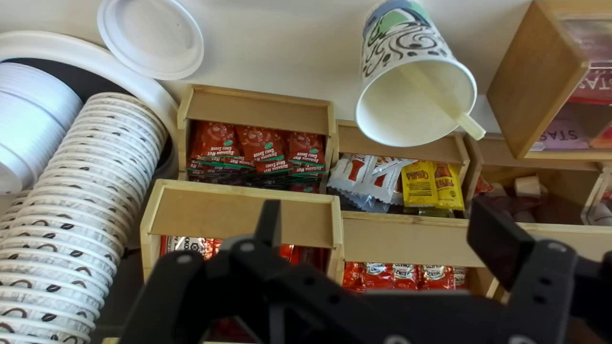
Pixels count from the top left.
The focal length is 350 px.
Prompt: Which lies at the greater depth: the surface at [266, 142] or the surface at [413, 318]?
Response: the surface at [266, 142]

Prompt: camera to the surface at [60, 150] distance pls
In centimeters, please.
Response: 32.7 cm

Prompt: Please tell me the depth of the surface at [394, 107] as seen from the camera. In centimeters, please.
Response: 29.9 cm

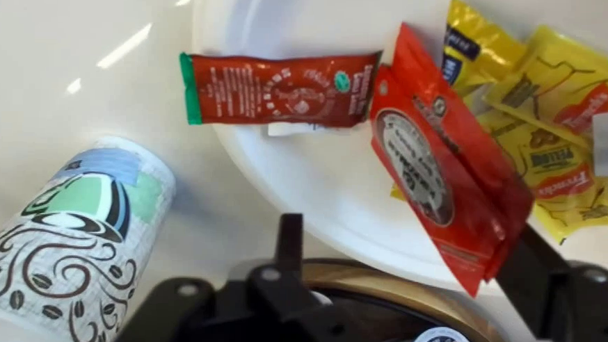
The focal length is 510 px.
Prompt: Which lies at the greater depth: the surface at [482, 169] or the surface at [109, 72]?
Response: the surface at [109, 72]

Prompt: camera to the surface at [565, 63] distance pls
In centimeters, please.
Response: 17.8 cm

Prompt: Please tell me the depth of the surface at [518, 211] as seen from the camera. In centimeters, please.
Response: 14.7 cm

